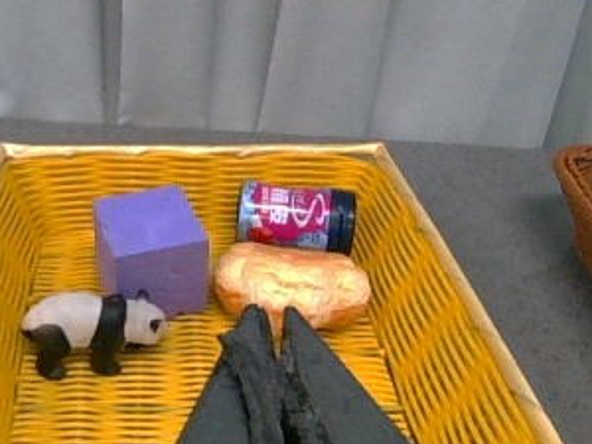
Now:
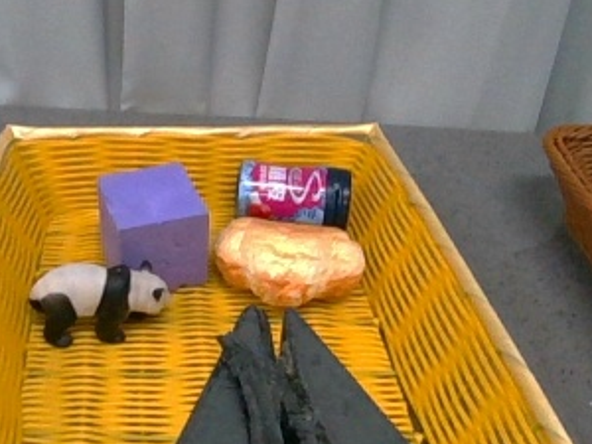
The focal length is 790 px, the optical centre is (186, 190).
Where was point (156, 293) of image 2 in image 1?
[154, 323]
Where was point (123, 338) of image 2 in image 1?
[118, 370]
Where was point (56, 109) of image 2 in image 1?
[51, 123]
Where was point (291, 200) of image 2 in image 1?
[293, 223]
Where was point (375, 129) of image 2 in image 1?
[381, 148]
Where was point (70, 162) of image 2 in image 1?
[64, 182]
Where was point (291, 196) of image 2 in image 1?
[293, 219]
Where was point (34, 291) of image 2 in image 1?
[26, 320]
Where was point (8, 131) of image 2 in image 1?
[1, 149]
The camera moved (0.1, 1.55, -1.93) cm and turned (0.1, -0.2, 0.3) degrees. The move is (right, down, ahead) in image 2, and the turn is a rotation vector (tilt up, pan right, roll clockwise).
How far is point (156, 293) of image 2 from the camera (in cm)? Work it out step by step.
Match in image 1: (154, 323)
Lens distortion: small
With the camera's turn undone = (154, 323) rotated by (-0.1, 0.2, -0.3) degrees = (157, 325)
Disparity in y = 325 - 293 = 32 px
Pixels from centre = 325 - 190 = 135 px
Depth = (focal length * move down - pixels from centre * move ahead) / disparity = (790 * 1.55 - 135 * (-1.93)) / 32 = (1224.5 - (-260.55)) / 32 = 1485.05 / 32 = 46.4 cm
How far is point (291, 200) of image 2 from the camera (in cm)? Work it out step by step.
Match in image 1: (293, 223)
Lens distortion: small
With the camera's turn undone = (293, 223) rotated by (-0.1, 0.2, -0.3) degrees = (296, 224)
Disparity in y = 224 - 200 = 24 px
Pixels from centre = 224 - 190 = 34 px
Depth = (focal length * move down - pixels from centre * move ahead) / disparity = (790 * 1.55 - 34 * (-1.93)) / 24 = (1224.5 - (-65.62)) / 24 = 1290.12 / 24 = 53.8 cm
